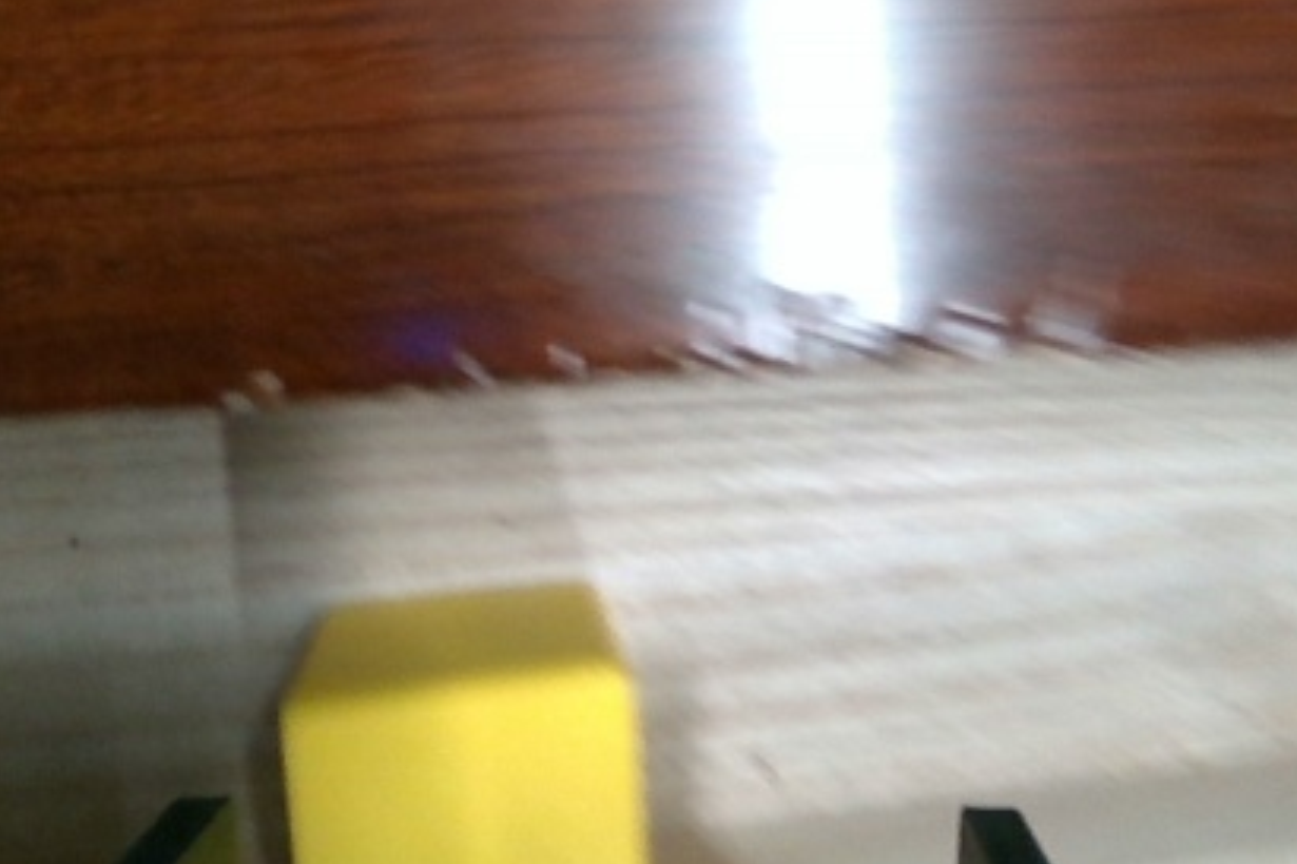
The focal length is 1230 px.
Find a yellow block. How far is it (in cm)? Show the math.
Location: (463, 742)
Edges: (292, 823), (641, 784)
Size in the image = √((641 − 292)² + (823 − 784)²) = 351 px
Actual size ≈ 5.0 cm
Depth = focal length × actual size / size in the image = 1230 × 5.0 / 351 = 17.5 cm
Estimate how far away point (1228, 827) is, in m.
0.226
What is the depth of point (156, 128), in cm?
12.2
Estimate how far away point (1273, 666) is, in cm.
24.9
